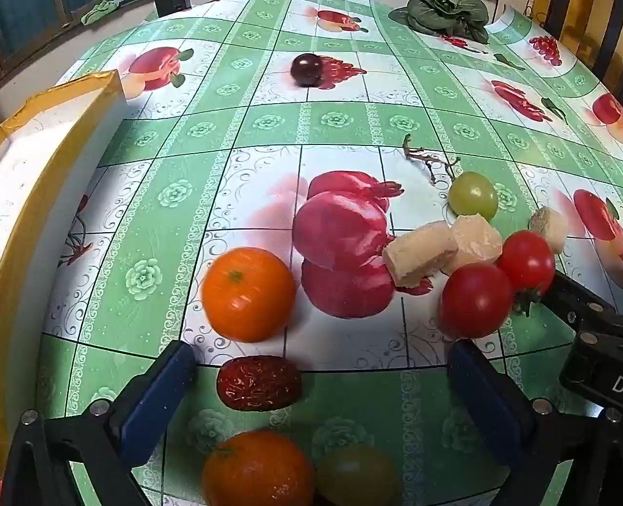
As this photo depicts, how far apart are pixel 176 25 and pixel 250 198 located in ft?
1.031

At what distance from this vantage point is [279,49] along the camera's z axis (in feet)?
0.949

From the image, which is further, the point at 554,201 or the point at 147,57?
the point at 147,57

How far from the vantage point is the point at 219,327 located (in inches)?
3.92

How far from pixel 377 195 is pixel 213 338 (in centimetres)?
11.0

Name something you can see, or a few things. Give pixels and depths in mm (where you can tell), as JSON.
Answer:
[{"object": "white tray", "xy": [11, 210]}, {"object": "red date", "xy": [259, 383], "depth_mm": 91}]

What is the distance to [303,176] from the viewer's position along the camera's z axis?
16.7 centimetres

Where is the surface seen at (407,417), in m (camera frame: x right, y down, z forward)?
(0.036, 0.062, 0.097)

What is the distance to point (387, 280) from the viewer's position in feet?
0.424

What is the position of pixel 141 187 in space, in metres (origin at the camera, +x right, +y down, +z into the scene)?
(-0.111, -0.043, 0.170)

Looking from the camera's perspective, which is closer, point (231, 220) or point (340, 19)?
point (231, 220)

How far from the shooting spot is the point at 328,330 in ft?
0.387

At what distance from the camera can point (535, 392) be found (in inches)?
3.73

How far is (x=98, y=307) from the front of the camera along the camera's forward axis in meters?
0.123

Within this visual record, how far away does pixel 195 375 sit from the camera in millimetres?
108

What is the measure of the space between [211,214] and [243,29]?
296mm

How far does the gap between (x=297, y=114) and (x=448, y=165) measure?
0.113m

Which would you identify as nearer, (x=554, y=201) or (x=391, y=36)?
(x=554, y=201)
